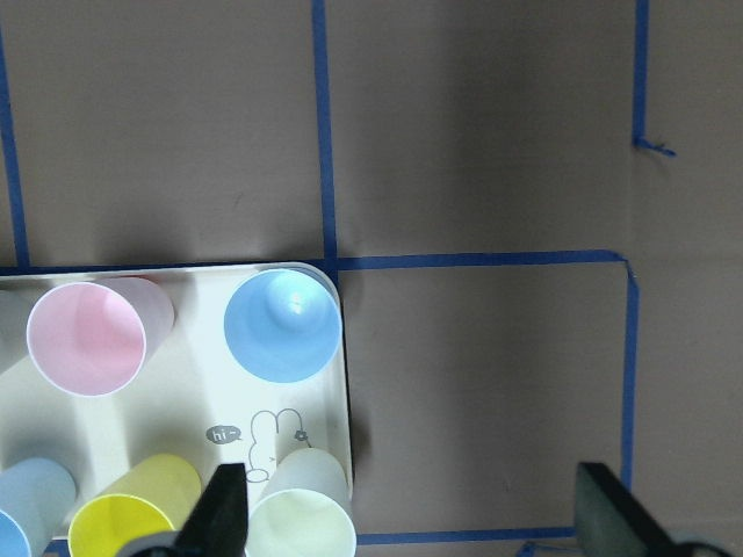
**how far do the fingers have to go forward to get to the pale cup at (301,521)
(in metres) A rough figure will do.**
0.26 metres along the approach axis.

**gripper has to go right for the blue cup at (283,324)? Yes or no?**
No.

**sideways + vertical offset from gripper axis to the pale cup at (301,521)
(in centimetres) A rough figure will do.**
You'd move 7 centimetres left and 17 centimetres down.

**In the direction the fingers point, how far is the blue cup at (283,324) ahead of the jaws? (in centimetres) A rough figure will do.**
27 centimetres along the approach axis.

